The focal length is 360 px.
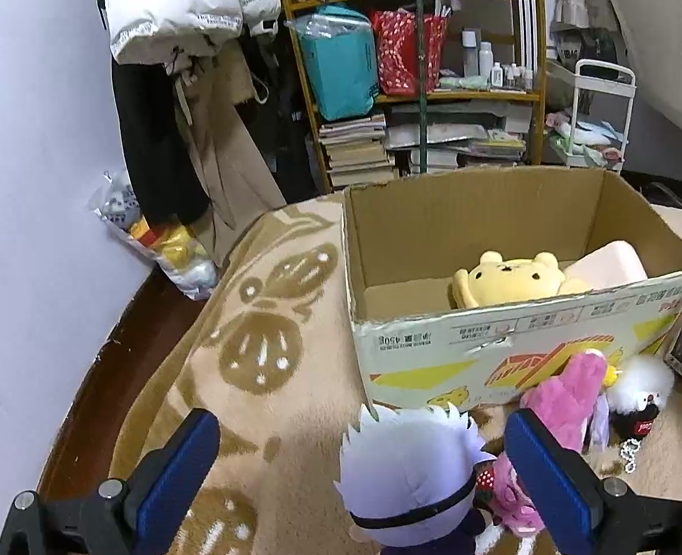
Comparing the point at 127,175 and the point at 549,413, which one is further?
the point at 127,175

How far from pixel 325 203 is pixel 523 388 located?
38.3cm

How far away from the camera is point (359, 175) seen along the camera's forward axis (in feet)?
3.455

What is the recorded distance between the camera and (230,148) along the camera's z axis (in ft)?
3.001

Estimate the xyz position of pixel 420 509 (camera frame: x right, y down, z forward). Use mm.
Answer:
(34, 100, 128)

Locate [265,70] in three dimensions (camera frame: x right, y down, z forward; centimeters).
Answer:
(-24.1, -65.1, 96.3)

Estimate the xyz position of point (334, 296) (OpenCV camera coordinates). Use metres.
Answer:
(-0.007, 0.019, 0.356)

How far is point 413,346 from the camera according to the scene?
0.167 meters

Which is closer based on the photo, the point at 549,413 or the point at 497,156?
the point at 549,413

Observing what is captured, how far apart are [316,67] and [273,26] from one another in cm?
16.4

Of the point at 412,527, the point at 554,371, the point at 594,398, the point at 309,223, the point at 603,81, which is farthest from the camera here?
the point at 603,81

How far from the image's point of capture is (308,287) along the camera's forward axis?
1.229ft

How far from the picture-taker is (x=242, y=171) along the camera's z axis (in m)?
0.965

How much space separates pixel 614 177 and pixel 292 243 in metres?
0.371

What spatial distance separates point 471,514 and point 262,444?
0.169 meters

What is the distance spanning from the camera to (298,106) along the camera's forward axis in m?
1.006

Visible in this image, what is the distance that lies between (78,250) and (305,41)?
0.823 metres

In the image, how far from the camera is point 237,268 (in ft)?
1.501

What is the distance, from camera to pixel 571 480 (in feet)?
0.195

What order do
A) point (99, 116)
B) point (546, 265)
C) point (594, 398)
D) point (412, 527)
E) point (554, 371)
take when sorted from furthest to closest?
point (99, 116) > point (546, 265) > point (554, 371) > point (594, 398) > point (412, 527)

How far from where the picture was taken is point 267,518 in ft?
0.669

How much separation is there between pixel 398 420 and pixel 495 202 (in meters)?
0.201

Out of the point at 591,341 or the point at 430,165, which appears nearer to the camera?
the point at 591,341
